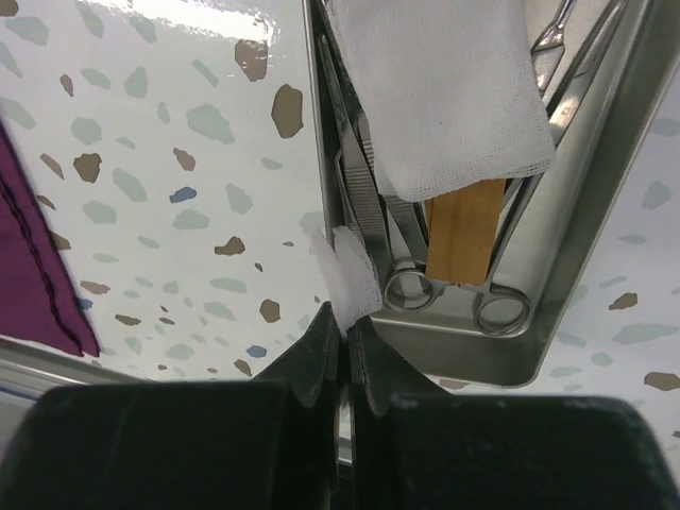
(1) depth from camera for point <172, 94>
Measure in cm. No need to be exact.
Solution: 16 centimeters
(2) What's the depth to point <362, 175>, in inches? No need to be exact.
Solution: 6 inches
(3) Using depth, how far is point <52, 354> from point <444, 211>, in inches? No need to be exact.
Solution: 14 inches
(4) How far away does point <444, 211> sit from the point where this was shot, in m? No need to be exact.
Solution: 0.16 meters
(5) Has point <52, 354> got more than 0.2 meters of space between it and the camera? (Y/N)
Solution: Y
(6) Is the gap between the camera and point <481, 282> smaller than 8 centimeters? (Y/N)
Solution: N
